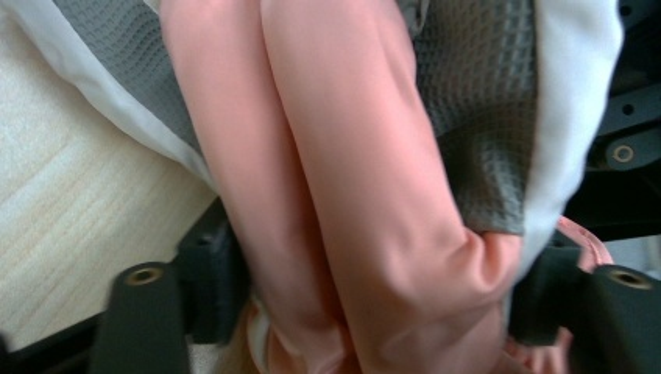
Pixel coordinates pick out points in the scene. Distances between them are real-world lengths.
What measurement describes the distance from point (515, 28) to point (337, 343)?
0.065 meters

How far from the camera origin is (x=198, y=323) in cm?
6.7

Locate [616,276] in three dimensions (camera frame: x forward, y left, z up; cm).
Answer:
(6.1, -5.2, -1.6)

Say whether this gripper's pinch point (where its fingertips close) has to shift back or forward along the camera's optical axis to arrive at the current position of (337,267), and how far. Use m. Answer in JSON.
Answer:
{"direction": "back", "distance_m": 0.052}

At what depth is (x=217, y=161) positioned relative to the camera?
0.063 meters

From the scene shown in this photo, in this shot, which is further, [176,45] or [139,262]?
[139,262]

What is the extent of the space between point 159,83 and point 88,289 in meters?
0.053

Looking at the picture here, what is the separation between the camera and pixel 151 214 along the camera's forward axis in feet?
0.306

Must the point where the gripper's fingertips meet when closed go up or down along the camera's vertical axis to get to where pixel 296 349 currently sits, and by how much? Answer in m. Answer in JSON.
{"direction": "down", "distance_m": 0.027}

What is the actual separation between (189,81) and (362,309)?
5.1cm

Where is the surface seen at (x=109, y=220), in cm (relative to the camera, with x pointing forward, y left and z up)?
(8.8, 5.7, -0.9)

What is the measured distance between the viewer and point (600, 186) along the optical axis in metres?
0.360

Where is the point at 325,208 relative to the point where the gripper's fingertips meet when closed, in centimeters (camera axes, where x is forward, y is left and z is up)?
(-5.5, 1.1, 0.4)

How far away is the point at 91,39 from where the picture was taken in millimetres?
73

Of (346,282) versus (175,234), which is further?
(175,234)

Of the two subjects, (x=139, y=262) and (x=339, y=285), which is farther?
(x=139, y=262)

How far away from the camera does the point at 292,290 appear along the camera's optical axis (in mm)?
67

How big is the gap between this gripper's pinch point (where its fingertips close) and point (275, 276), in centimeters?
5.2

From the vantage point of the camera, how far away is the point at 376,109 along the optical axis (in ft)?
0.169

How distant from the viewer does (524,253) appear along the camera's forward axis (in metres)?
0.061

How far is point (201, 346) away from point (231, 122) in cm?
5.6

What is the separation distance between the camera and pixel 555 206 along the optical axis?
0.199 ft

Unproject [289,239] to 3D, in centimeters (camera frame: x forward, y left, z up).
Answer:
(6.4, 0.8, -1.0)

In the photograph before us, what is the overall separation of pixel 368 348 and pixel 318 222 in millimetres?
25

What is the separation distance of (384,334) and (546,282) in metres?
0.034
